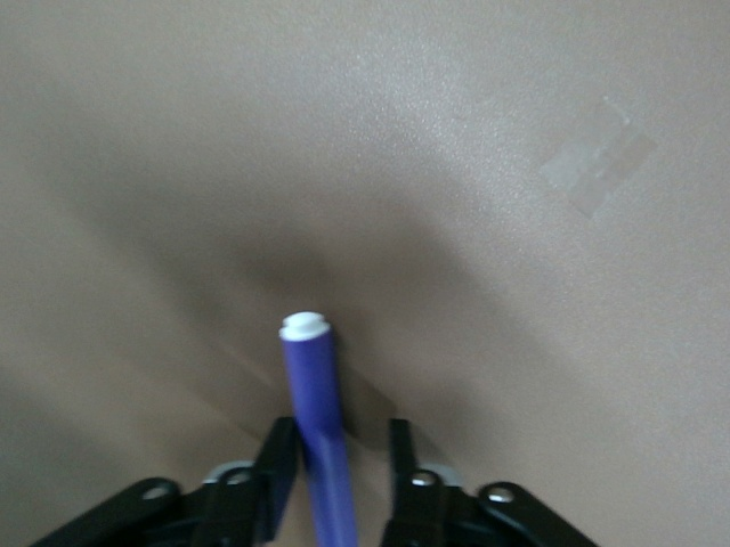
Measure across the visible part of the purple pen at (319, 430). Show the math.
Real size: about 1.3 cm
Endpoints: (301, 434), (341, 426)
Size in pixels = sqrt((341 - 301)^2 + (434 - 426)^2) = 41 px
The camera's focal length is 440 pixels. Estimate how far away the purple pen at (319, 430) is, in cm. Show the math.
Depth = focal length * real size / size in pixels = 440 * 1.3 / 41 = 14.0 cm
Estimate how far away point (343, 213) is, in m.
0.14
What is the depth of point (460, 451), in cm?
15.6
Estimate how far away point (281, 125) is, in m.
0.13
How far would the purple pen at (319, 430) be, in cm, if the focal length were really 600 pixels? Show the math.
Depth = focal length * real size / size in pixels = 600 * 1.3 / 41 = 19.0 cm
